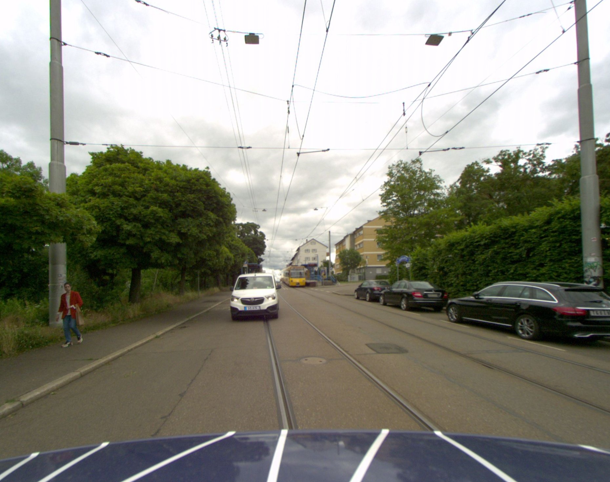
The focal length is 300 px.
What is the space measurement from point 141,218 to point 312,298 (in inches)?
515

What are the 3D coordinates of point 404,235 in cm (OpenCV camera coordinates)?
(928, -34, 2927)

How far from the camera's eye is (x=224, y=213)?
12560 millimetres

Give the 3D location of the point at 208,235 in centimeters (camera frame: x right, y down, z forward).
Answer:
(-378, -17, 1139)

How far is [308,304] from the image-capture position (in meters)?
16.6

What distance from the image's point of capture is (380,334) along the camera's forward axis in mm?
7994

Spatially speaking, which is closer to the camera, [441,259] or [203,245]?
[203,245]

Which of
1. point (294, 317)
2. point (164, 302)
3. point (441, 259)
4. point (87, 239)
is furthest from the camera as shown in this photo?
point (441, 259)

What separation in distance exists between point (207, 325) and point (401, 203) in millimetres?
22225

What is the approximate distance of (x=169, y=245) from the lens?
34.4 ft

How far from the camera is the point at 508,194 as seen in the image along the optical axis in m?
34.9

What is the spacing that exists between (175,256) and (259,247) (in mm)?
64215

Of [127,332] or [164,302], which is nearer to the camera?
[127,332]

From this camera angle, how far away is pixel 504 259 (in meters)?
13.5

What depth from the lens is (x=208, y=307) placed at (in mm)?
17475

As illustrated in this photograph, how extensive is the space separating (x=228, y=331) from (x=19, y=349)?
5098 millimetres

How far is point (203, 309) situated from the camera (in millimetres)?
16313

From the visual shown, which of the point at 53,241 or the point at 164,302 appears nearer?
the point at 53,241

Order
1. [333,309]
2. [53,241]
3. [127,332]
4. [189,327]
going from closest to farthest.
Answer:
[53,241]
[127,332]
[189,327]
[333,309]

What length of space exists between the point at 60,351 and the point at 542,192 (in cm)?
4208

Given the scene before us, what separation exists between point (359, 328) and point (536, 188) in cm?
3391

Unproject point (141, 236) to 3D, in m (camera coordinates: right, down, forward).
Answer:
(-5.70, -0.14, 10.07)

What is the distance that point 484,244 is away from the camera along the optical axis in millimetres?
15009
